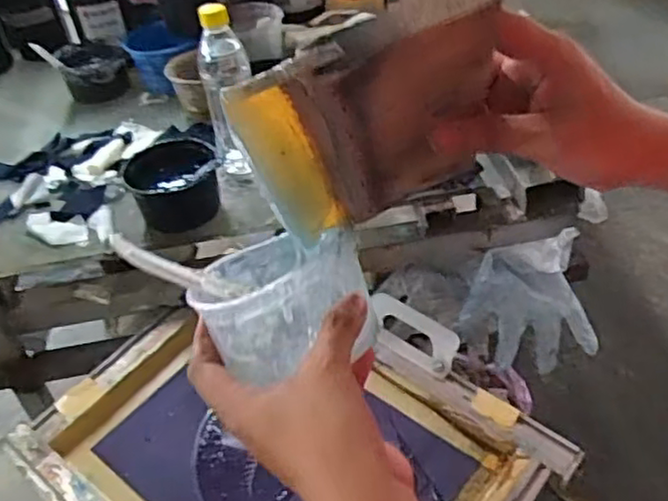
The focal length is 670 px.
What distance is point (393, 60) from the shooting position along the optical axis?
0.278 m

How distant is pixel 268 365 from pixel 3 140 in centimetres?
78.1

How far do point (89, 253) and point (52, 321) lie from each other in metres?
0.098

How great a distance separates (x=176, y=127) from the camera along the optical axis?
956 millimetres

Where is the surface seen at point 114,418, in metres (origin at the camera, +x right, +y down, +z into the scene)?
(-0.248, 0.189, 0.757)

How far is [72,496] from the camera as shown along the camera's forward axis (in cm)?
67.5

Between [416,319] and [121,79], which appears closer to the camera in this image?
[416,319]

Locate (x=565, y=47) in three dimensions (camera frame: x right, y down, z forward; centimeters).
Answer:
(12.2, -10.7, 35.5)

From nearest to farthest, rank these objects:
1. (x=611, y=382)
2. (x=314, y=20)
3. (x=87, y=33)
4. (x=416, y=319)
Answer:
(x=416, y=319) → (x=87, y=33) → (x=314, y=20) → (x=611, y=382)

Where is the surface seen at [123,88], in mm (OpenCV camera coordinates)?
(-336, -259, 1075)

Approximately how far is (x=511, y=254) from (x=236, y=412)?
564 mm

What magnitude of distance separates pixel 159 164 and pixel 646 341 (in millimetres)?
1323

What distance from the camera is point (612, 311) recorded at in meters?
1.687

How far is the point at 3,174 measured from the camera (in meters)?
0.916

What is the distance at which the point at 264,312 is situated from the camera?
361 mm

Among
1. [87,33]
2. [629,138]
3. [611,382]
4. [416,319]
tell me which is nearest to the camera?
[629,138]

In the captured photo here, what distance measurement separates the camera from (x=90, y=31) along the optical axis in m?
1.056

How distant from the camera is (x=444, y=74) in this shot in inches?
12.09

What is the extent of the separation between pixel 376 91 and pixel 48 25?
103.2 cm

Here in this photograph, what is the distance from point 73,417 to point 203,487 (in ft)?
0.559

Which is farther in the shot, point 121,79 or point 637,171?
point 121,79

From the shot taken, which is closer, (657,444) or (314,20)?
(314,20)

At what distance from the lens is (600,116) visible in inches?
14.06
